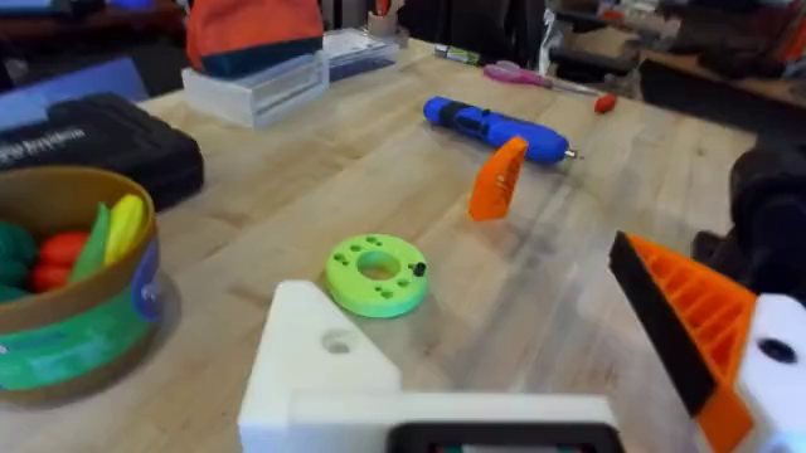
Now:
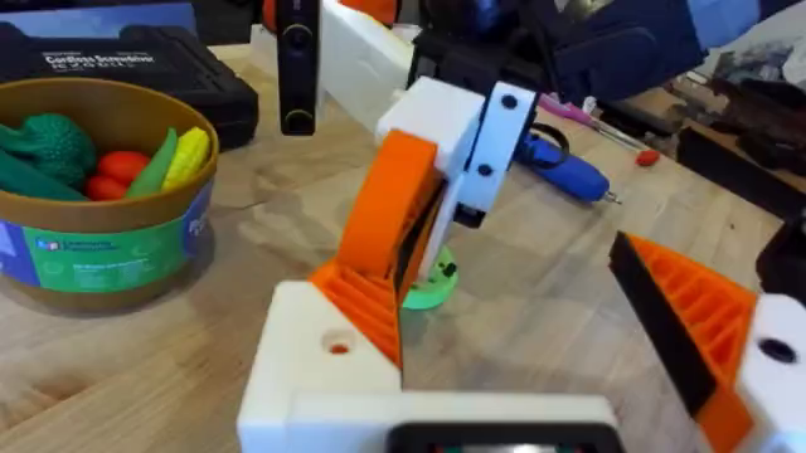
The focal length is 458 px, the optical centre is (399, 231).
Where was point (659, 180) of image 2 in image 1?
[620, 124]
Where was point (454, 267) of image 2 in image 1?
[423, 266]
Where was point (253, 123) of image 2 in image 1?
[200, 169]
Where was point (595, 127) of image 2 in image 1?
[547, 86]
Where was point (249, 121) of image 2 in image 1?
[195, 168]
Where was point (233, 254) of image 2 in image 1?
[201, 306]
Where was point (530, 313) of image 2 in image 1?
[509, 291]
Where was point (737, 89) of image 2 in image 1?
[686, 9]
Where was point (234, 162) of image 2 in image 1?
[189, 211]
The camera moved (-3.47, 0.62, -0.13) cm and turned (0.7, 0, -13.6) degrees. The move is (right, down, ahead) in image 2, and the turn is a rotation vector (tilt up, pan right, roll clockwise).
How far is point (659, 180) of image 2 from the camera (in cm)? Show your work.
In image 1: (620, 124)
Lens distortion: small
With the camera's turn undone = (620, 124) rotated by (-0.7, 0, 13.6) degrees = (638, 185)
Parallax in x = 638 - 659 = -21 px
Pixels from centre = 638 - 399 = 239 px
Depth = (focal length · move right - pixels from centre · move ahead) / parallax = (458 · (-3.47) - 239 · (-0.13)) / (-21) = (-1589.26 - (-31.07)) / (-21) = -1558.19 / (-21) = 74.2 cm
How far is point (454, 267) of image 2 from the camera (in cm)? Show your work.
In image 1: (423, 266)
Lens distortion: small
With the camera's turn undone = (423, 266) rotated by (-0.7, 0, 13.6) degrees = (413, 276)
Parallax in x = 413 - 454 = -41 px
Pixels from centre = 413 - 399 = 14 px
Depth = (focal length · move right - pixels from centre · move ahead) / parallax = (458 · (-3.47) - 14 · (-0.13)) / (-41) = (-1589.26 - (-1.82)) / (-41) = -1587.44 / (-41) = 38.7 cm
